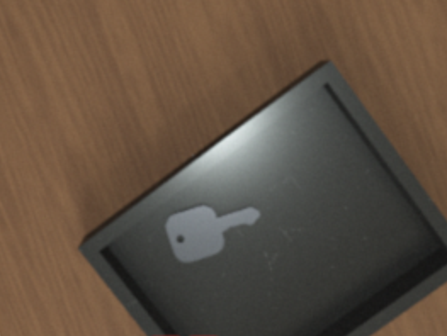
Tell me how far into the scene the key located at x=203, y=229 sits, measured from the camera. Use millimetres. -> 336 millimetres
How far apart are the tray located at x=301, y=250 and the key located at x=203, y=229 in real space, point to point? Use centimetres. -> 5.2 centimetres
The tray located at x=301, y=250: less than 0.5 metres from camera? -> yep
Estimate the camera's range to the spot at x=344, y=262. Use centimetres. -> 34.7 centimetres
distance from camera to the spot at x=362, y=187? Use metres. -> 0.341 metres
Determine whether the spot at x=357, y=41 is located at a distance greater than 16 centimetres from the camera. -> yep
